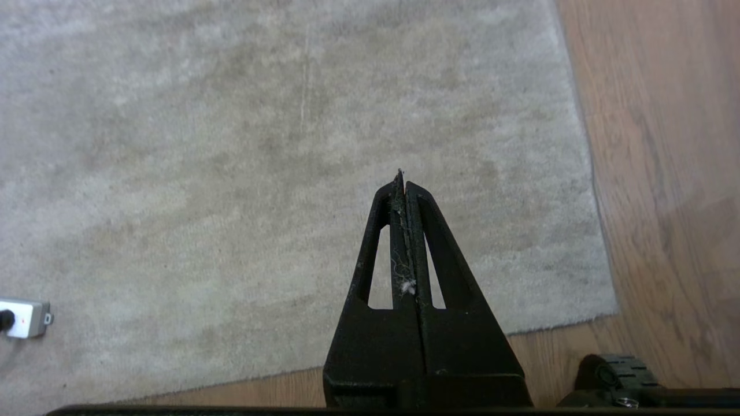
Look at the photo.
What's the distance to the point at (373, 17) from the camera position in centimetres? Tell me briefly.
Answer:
The depth is 65.3 centimeters.
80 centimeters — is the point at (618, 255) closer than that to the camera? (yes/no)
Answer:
Yes
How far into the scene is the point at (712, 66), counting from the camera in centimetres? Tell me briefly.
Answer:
Roughly 63.1 centimeters.
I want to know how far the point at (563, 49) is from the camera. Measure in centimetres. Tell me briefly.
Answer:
63.8 centimeters.
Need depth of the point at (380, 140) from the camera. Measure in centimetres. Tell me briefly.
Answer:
Maybe 63.4 centimeters.
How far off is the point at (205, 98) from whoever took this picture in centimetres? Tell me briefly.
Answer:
It's roughly 65.0 centimeters from the lens.
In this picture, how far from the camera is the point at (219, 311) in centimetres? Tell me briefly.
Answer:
Maybe 62.5 centimeters.
